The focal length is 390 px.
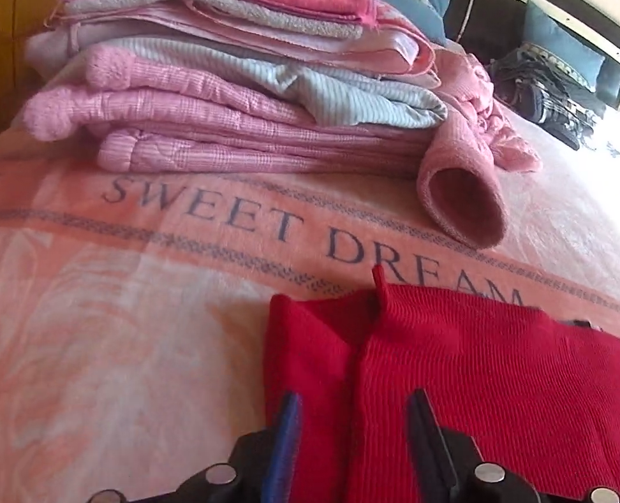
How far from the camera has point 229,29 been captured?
334 mm

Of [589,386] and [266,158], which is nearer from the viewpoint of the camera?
[589,386]

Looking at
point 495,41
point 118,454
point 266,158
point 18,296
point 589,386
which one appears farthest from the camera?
point 495,41

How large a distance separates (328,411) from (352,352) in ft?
0.164

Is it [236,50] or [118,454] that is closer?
[118,454]

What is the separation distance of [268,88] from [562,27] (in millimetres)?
1627

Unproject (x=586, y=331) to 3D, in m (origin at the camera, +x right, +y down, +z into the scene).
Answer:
(0.276, 0.074, 0.315)

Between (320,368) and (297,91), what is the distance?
10.08 inches

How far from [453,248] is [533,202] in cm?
27.2

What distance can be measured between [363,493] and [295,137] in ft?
1.036

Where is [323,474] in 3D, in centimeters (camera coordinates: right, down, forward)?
(0.5, 11.3, 17.6)

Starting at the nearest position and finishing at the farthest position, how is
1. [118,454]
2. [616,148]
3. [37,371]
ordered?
[118,454]
[37,371]
[616,148]

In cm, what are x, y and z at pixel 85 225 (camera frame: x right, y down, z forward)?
(-18.8, -2.7, 29.0)

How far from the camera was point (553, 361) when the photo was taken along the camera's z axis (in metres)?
0.281

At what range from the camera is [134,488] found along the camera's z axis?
157mm

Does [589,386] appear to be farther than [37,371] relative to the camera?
Yes

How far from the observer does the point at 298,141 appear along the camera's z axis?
15.04 inches

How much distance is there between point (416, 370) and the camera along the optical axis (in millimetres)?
244

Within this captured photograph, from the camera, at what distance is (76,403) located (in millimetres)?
182

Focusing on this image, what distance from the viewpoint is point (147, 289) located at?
0.256 metres

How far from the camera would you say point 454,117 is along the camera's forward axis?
409mm

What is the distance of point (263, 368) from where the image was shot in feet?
0.730

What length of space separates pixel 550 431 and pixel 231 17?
0.453 m
